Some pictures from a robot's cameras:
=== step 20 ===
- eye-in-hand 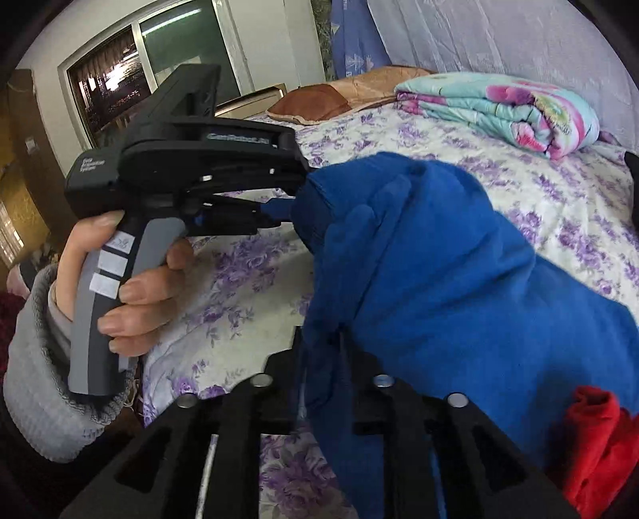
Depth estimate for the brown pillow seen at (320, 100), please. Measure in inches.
20.5

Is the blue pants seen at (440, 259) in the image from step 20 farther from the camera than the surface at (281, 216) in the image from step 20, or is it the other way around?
surface at (281, 216) in the image from step 20

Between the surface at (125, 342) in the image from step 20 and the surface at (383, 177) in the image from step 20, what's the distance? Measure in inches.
6.8

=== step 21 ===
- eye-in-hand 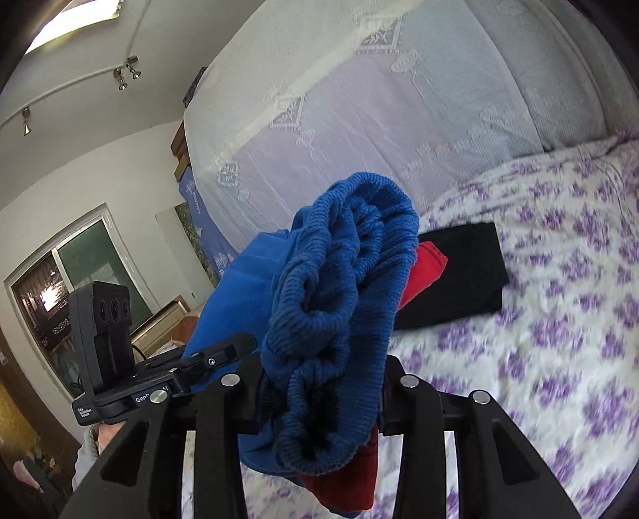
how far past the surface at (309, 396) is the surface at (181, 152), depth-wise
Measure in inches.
60.6

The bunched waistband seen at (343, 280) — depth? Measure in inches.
3.4

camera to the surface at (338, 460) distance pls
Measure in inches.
2.7

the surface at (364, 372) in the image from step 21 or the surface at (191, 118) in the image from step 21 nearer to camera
surface at (364, 372) in the image from step 21

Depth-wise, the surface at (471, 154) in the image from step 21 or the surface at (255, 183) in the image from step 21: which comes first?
surface at (471, 154) in the image from step 21

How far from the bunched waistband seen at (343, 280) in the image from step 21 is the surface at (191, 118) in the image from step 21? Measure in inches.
62.1

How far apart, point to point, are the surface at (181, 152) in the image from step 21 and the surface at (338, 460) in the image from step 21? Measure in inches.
87.2

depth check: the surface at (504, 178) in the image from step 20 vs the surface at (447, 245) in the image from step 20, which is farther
surface at (504, 178) in the image from step 20

